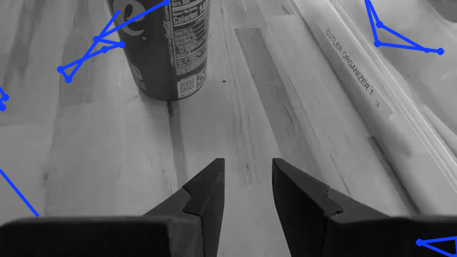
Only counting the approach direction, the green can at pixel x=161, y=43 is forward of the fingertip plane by 0.058 m.
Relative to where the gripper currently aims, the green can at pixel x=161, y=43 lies 0.053 m left and 0.055 m up.
